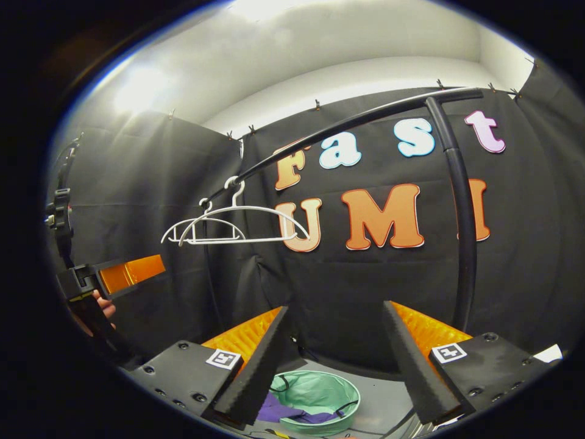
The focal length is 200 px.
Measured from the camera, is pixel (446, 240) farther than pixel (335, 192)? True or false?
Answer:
false
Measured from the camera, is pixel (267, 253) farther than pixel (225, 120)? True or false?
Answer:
false
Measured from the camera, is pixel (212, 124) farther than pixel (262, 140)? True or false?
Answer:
true
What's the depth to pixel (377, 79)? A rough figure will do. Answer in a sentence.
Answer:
The distance between the lens and pixel (377, 79) is 4ft.
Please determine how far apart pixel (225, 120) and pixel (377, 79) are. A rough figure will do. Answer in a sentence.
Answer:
The actual distance between pixel (225, 120) and pixel (377, 79) is close to 7ft.
